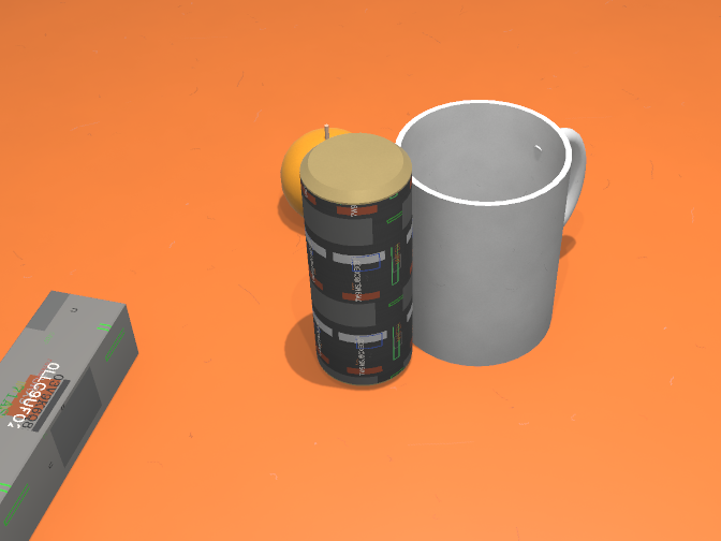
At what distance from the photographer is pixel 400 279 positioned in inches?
20.56

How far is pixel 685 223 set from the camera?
0.66 meters

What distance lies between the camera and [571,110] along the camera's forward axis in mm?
752

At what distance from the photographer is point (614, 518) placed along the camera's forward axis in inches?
19.73

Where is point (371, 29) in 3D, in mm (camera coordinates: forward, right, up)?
(842, 9, 193)

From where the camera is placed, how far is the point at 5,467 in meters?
0.49

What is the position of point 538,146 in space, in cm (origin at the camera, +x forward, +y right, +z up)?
(56.1, 9.5, 6.6)

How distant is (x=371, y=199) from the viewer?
18.81 inches

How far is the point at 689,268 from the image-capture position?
0.63m

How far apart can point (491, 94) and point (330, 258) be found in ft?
1.02

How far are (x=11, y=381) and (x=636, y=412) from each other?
0.32 metres

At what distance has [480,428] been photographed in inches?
21.42

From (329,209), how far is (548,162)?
0.14 m

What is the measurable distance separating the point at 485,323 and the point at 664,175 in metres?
0.22

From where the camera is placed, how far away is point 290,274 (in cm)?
63.5

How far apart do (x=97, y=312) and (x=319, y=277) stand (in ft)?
0.41

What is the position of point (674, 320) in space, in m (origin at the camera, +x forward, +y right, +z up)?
(0.596, 0.180, -0.029)
